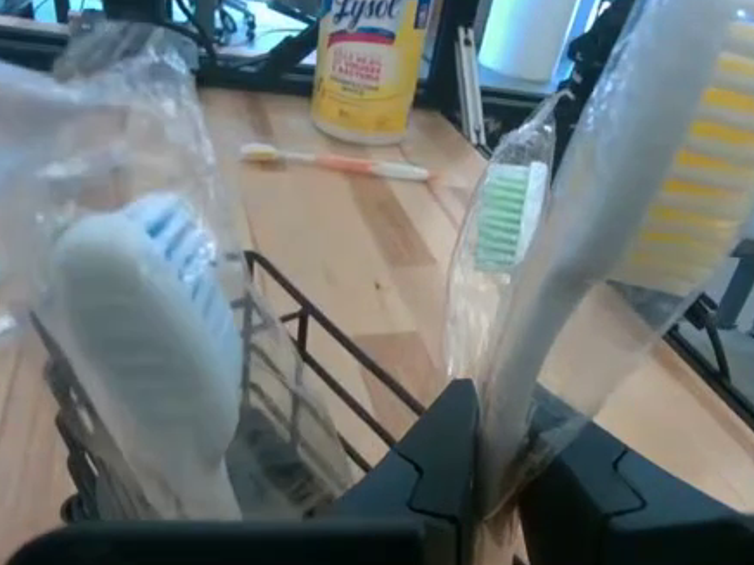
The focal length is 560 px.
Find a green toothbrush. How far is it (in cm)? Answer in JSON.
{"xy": [516, 182], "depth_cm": 14.4}
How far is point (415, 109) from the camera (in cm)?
73.4
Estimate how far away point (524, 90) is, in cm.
85.5
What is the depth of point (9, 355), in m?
0.269
